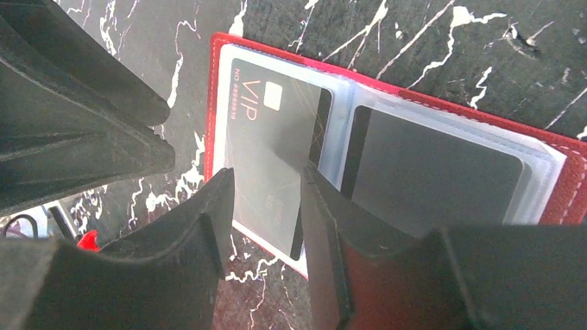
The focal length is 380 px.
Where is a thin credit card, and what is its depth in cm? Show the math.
Location: (427, 179)
Edge pixels: (347, 157), (506, 210)
Size in pixels = √((506 - 347)² + (210 - 157)²) = 168 px
Actual size ≈ 5.3 cm
Depth = focal length · actual size / size in pixels = 380 · 5.3 / 168 = 12.0 cm
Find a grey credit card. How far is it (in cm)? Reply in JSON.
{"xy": [280, 105], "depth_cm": 15.9}
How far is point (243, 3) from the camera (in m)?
0.177
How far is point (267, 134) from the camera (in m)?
0.169
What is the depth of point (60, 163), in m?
0.149
